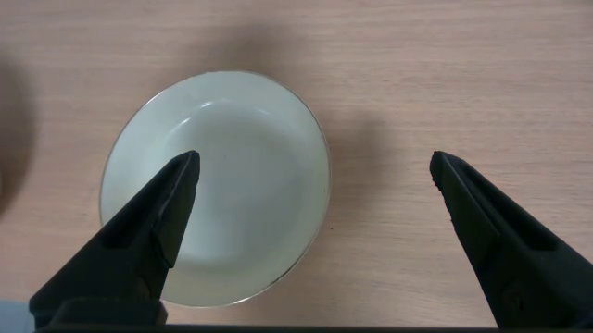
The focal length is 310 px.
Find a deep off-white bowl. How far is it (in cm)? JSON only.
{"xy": [227, 115], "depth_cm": 22.9}
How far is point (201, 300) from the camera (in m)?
0.17
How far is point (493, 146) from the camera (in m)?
0.20
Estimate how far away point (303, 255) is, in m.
0.19
